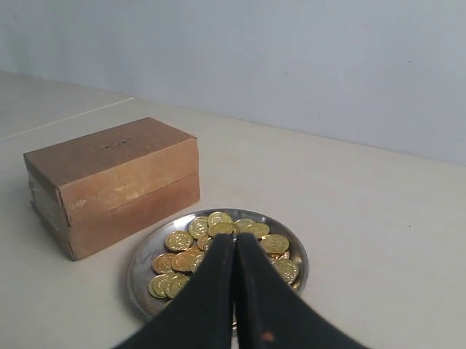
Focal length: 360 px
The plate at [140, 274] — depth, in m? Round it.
0.41 m

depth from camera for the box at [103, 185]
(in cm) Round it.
43 cm

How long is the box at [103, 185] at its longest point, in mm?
237 mm

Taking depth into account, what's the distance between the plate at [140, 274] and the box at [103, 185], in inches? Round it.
4 in

